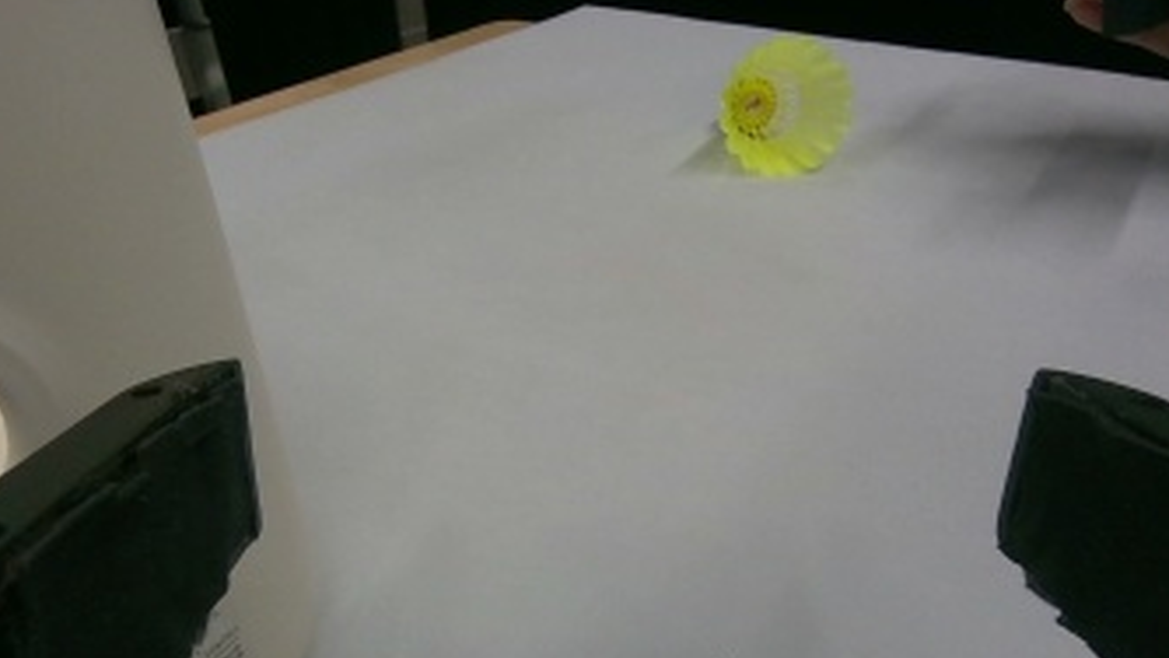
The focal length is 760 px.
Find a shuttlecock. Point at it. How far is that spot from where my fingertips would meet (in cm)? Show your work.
Where the fingertips would meet: pixel (625, 408), depth ≈ 11.2 cm
Shuttlecock: pixel (782, 106), depth ≈ 37.5 cm
Forward = object depth - fingertip depth = 37.5 - 11.2 = 26.3 cm
Right of the fingertips ≈ 10.3 cm
Down from the fingertips ≈ -13.4 cm
Straight-line distance = √(forward² + right² + down²) = √(26.3² + 10.3² + (-13.4)²) = 31.3 cm
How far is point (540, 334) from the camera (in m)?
0.267
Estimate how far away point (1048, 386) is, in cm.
7.9
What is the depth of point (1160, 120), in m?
0.433
